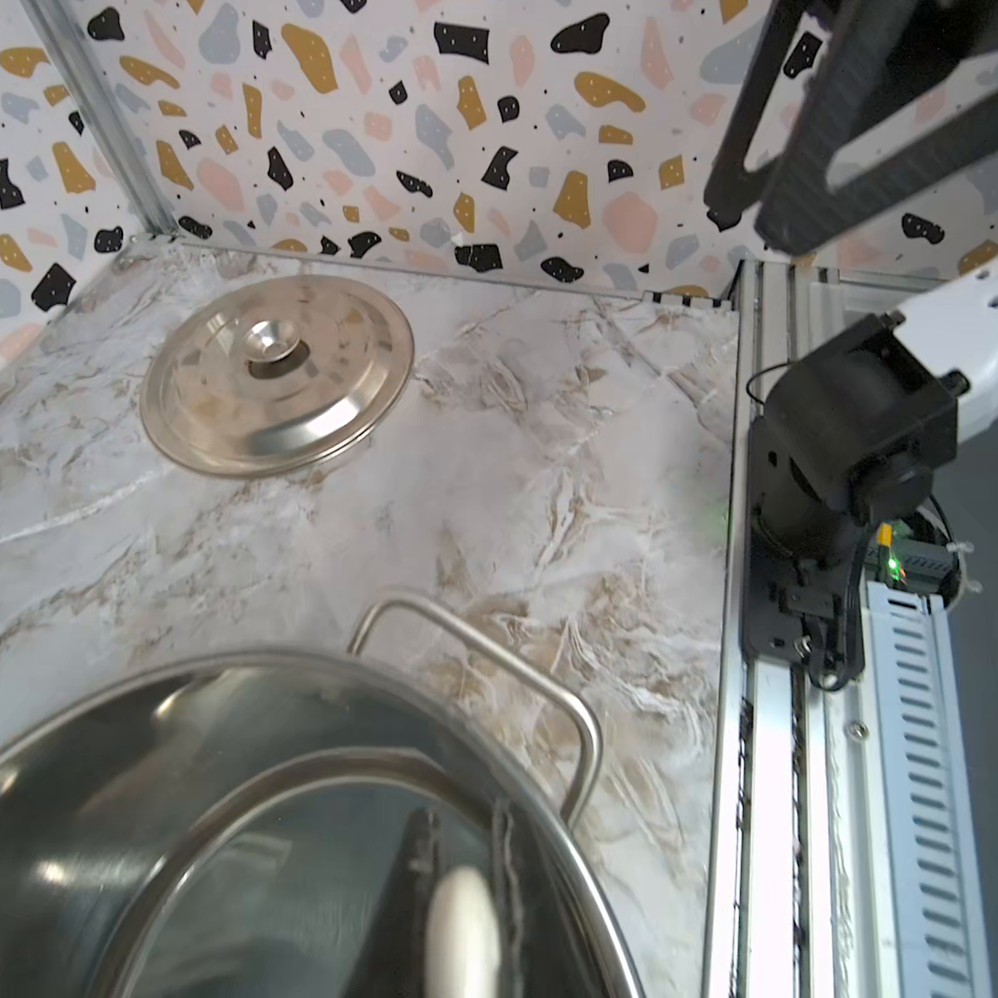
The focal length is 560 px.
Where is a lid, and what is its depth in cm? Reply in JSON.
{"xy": [279, 376], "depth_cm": 50.9}
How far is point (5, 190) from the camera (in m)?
0.562
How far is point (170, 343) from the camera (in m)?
0.563
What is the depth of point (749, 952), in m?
0.287
